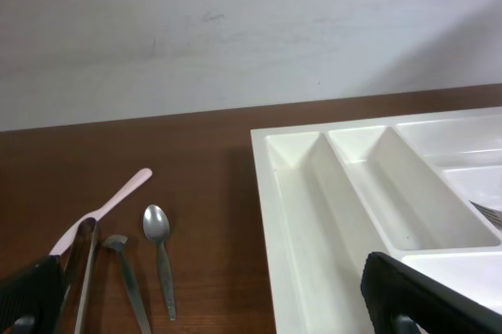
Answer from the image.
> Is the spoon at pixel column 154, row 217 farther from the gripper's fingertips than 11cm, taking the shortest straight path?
Yes.
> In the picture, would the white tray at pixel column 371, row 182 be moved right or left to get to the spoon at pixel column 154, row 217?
Left.
